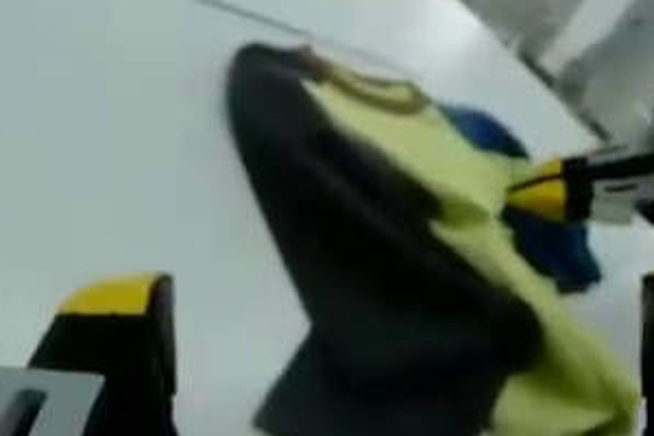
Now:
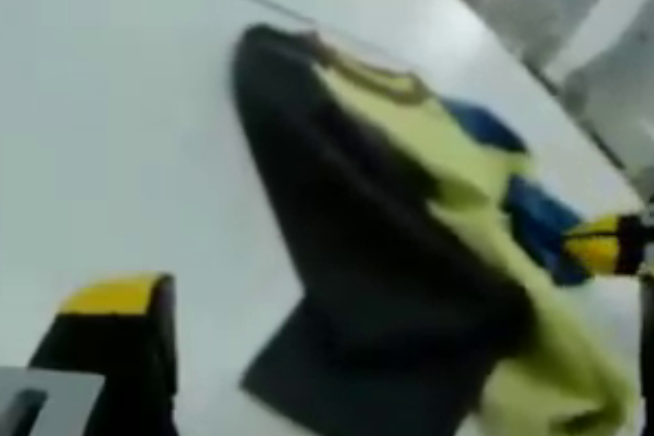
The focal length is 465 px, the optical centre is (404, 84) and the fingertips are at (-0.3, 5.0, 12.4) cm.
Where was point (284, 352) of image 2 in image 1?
[295, 389]
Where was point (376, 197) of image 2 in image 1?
[376, 222]
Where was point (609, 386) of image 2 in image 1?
[617, 396]
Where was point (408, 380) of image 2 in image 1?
[418, 405]
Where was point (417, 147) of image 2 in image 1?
[416, 165]
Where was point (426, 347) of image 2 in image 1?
[434, 371]
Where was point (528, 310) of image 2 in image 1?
[535, 326]
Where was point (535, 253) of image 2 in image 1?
[539, 264]
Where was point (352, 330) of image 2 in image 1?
[359, 359]
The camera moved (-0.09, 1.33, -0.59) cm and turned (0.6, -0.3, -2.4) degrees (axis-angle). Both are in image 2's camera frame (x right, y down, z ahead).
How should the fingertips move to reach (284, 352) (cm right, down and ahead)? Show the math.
Same point in image 1: (295, 389)
Lens distortion: too large to triangulate
Estimated depth ≈ 15.3 cm
Right of the camera ≈ -4.6 cm
Down from the camera ≈ 10.3 cm
Offset = (right, down, depth) - fingertips = (-4.6, 10.3, 15.3) - (-0.3, 5.0, 12.4) = (-4.3, 5.3, 2.9) cm
Would the fingertips close on that exact spot? no
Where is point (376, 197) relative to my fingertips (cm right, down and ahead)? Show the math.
Same point in image 1: (376, 222)
Lens distortion: too large to triangulate
Estimated depth ≈ 22.2 cm
Right of the camera = (x - centre x) × depth / focal length = (376 - 404) × 22.2 / 465 = -1.3 cm
Down from the camera = (y - centre y) × depth / focal length = (197 - 84) × 22.2 / 465 = 5.4 cm
Offset = (right, down, depth) - fingertips = (-1.3, 5.4, 22.2) - (-0.3, 5.0, 12.4) = (-1.0, 0.4, 9.8) cm
Would the fingertips close on that exact spot? no
